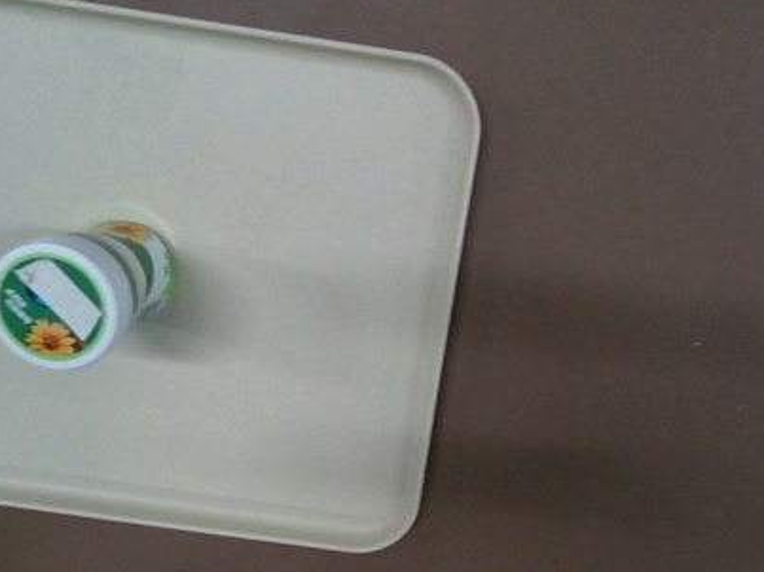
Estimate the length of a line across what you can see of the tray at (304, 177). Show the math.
True size ≈ 27.1 cm
Edge pixels: (70, 514), (151, 14)
Size in the image = sqrt((151 - 70)^2 + (514 - 14)^2) = 507 px
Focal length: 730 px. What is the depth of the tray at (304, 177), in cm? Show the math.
Distance from the camera = focal length * true size / size in the image = 730 * 27.1 / 507 = 39.0 cm
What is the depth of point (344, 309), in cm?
38.3
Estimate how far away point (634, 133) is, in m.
0.361
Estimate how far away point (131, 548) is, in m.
0.426
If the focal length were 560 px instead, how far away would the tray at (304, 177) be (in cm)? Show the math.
Distance from the camera = focal length * true size / size in the image = 560 * 27.1 / 507 = 29.9 cm
